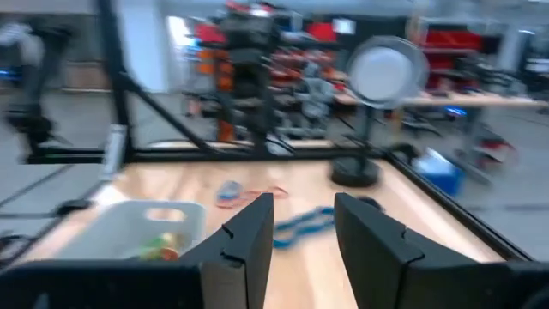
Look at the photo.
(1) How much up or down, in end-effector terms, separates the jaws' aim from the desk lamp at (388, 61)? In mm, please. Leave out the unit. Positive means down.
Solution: -40
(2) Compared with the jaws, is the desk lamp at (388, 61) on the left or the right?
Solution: right
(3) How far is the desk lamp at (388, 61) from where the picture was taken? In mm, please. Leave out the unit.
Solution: 468
